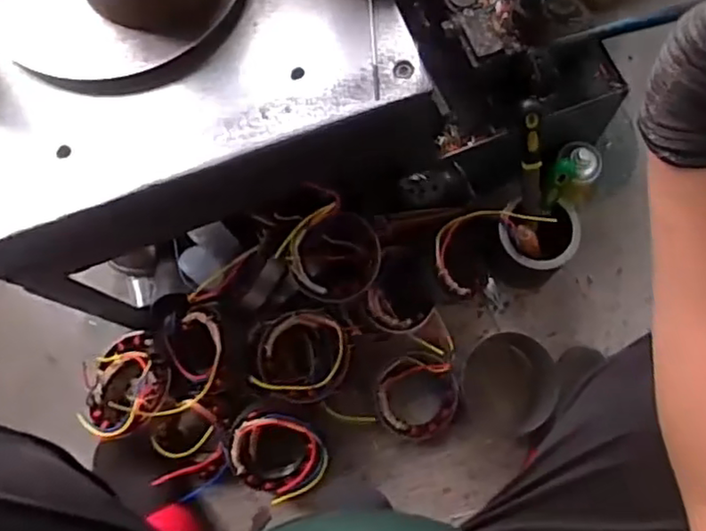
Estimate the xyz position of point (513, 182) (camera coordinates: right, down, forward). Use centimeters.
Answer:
(22.9, -11.8, 86.6)

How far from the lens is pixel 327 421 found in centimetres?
94.5

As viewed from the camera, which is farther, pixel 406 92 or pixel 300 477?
pixel 300 477

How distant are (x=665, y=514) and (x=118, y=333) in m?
0.815

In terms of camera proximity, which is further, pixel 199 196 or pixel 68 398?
pixel 68 398

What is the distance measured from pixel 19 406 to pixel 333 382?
1.602 feet

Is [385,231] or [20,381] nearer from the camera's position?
[385,231]

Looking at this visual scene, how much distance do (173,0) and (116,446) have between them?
0.621 m

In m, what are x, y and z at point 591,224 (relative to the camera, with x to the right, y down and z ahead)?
(0.375, -0.064, 0.946)

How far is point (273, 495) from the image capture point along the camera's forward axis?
889 mm

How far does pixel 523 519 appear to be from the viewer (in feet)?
1.744

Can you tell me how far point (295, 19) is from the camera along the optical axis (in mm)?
621

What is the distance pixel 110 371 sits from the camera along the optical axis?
926 mm

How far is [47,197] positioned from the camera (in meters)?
0.608

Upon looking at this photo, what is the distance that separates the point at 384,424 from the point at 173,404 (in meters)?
0.282

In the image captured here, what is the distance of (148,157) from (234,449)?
1.387 feet

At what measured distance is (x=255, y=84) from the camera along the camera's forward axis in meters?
0.612

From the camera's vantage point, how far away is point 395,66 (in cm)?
60.2

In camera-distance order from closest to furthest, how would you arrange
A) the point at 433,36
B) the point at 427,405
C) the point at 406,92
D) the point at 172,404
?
the point at 406,92
the point at 433,36
the point at 172,404
the point at 427,405

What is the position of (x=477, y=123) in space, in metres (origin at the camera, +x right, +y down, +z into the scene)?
(0.167, -0.189, 0.806)

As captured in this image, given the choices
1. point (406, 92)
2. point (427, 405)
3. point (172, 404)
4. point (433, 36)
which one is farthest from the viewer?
point (427, 405)

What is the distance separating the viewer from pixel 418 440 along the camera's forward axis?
0.920 metres

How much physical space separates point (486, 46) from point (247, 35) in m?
0.266
